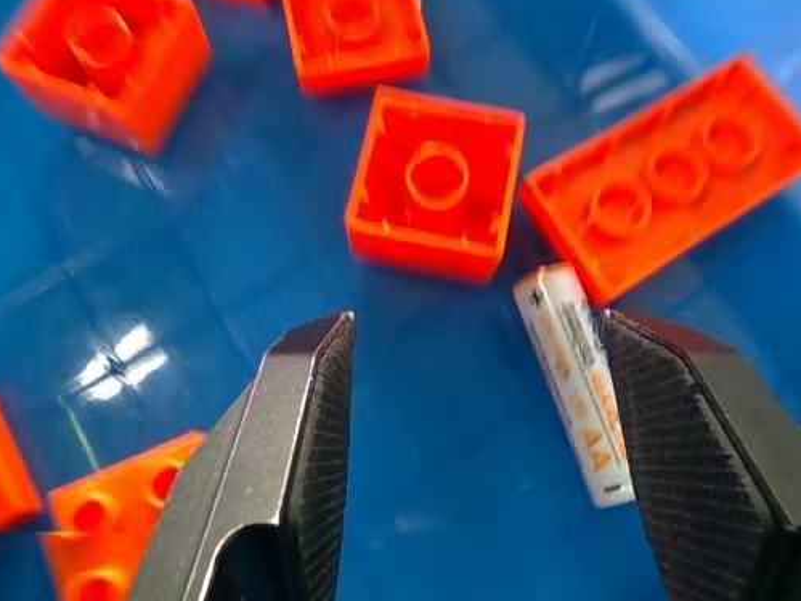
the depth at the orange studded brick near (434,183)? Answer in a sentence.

Relative to the camera, the orange studded brick near (434,183) sits at a depth of 14.3 centimeters.

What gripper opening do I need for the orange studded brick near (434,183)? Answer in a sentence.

The span of the orange studded brick near (434,183) from edge to edge is 3.4 centimeters.

